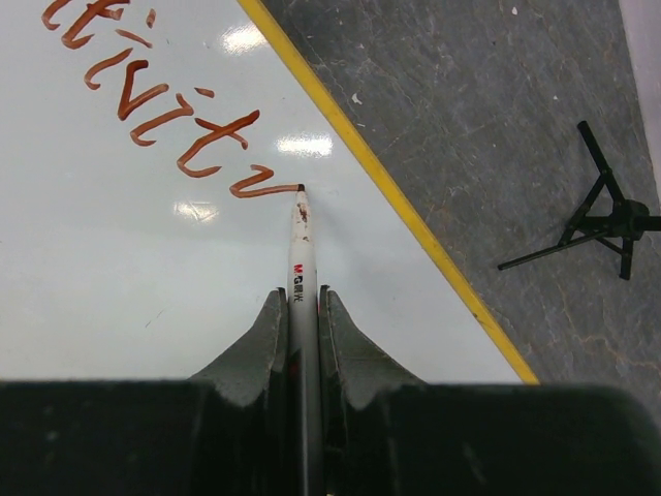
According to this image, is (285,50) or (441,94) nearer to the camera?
(285,50)

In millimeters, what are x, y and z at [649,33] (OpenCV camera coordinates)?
(358, -242, 517)

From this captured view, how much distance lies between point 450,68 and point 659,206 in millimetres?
330

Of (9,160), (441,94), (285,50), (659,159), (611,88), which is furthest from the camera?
(659,159)

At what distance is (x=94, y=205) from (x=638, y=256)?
58.2 centimetres

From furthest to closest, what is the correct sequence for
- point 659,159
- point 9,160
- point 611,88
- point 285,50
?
1. point 659,159
2. point 611,88
3. point 9,160
4. point 285,50

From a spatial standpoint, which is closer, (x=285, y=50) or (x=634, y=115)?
(x=285, y=50)

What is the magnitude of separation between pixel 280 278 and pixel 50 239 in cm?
11.7

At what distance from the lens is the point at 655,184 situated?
54.6 cm

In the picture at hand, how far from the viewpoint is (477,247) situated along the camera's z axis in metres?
0.449

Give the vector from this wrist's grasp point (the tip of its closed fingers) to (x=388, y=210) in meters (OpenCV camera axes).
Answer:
(0.032, -0.033, 0.034)

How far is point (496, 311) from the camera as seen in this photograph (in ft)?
1.513

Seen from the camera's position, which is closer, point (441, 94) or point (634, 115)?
point (441, 94)

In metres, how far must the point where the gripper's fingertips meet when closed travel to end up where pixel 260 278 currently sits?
0.065

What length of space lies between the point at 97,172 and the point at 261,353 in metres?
0.146

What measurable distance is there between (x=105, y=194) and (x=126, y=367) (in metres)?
0.108

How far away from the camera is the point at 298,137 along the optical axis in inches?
6.85

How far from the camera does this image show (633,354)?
54.7 centimetres

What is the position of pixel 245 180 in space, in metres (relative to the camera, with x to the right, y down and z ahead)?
(-0.036, -0.028, 0.186)

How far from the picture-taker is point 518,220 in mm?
467

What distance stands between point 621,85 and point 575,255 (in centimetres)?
20.1

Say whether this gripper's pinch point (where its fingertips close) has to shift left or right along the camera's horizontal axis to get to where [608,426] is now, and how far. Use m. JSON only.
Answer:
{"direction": "right", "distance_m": 0.029}

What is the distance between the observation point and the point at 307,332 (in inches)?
4.16

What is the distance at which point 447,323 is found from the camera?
20.6 cm

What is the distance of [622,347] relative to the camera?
0.537m

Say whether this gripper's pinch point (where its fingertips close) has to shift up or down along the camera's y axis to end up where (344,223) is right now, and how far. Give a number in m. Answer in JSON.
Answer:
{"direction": "up", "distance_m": 0.028}

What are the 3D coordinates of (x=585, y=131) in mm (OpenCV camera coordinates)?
(269, -123, 484)
